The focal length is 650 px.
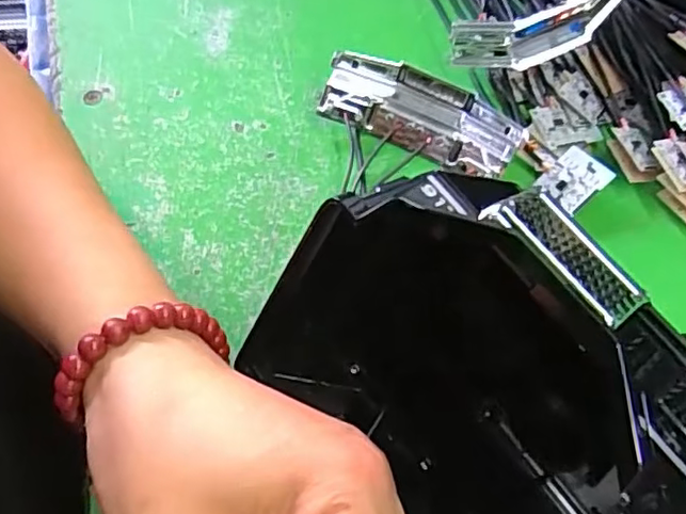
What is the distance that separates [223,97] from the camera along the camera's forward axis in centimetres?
33.6

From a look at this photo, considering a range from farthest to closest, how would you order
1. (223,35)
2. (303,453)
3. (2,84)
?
(223,35) → (2,84) → (303,453)

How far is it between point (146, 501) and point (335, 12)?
0.281 meters

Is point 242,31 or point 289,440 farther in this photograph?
point 242,31

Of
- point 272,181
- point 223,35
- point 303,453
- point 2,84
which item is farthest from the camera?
point 223,35

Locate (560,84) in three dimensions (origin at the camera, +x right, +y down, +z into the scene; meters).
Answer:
(0.113, -0.089, 0.336)

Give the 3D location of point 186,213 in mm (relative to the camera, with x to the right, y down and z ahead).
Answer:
(-75, -21, 307)

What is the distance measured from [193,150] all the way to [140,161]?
0.027 meters

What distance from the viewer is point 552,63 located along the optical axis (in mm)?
341

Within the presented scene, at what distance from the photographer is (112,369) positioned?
0.612 ft

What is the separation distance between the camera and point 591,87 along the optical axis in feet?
1.100

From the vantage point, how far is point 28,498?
28.9 cm

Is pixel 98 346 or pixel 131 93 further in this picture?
pixel 131 93

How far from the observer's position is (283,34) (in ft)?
1.165

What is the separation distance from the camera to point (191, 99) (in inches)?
13.18

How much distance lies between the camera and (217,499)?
6.55 inches

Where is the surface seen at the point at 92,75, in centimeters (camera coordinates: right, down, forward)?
(-13.3, -9.7, 33.9)

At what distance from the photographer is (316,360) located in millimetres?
236

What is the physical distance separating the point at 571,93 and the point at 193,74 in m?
0.197

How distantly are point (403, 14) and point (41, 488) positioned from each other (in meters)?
0.308

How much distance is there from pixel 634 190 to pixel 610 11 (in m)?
0.095

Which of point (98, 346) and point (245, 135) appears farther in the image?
point (245, 135)

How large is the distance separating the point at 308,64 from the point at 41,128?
15.1 centimetres
